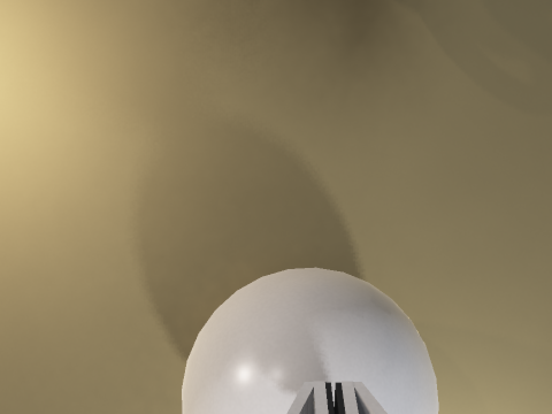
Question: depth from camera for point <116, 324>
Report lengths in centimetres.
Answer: 18.9 centimetres

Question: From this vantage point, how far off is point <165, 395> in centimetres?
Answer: 18.6 centimetres

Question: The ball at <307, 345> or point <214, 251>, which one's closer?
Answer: the ball at <307, 345>

